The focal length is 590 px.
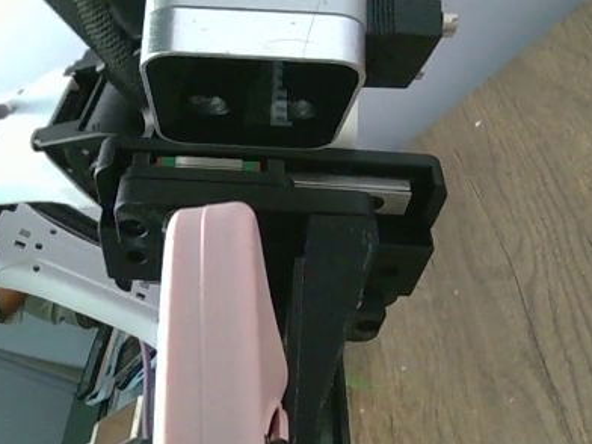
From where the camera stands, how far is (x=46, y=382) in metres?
3.359

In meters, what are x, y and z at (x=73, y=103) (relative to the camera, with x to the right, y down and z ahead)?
(-0.110, -0.059, 0.283)

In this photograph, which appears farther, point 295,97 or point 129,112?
point 129,112

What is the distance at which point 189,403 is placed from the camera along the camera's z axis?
0.220ft

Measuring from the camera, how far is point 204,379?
69mm

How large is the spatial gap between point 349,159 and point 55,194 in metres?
0.202

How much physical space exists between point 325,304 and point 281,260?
0.031 m

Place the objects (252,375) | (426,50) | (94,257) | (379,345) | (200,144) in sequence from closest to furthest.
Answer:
(252,375), (426,50), (200,144), (94,257), (379,345)

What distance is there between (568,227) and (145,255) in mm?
387

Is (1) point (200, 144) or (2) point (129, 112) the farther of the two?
(2) point (129, 112)

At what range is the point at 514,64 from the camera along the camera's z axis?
0.630m

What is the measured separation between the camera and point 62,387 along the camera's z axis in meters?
3.405

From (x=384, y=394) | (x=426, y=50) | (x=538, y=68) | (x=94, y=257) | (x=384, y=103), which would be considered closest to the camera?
(x=426, y=50)

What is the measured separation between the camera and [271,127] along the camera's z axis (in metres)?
0.143

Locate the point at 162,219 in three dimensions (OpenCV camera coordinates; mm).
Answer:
(-37, -1, 162)

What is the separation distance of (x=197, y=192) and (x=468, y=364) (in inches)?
14.77

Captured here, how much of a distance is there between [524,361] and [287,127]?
1.188 feet

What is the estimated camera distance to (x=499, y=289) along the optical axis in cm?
49.3

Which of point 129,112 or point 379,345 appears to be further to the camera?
point 379,345

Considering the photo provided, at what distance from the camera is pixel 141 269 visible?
191mm

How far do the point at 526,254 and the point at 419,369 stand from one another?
12.7 cm

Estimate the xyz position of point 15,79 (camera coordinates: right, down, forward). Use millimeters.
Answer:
(-343, -176, 696)

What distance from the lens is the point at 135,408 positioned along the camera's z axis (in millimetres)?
862
